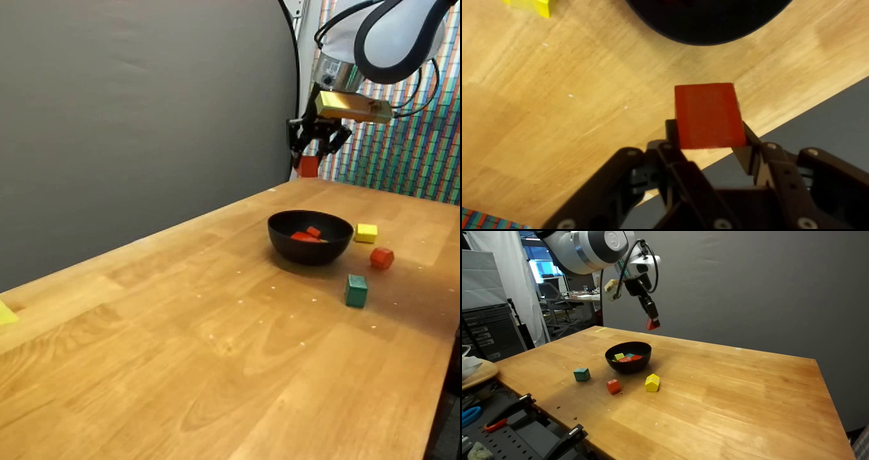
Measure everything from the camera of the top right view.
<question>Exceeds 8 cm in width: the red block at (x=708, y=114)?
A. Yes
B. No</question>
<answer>B</answer>
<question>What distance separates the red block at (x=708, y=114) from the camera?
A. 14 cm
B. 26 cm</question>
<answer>A</answer>
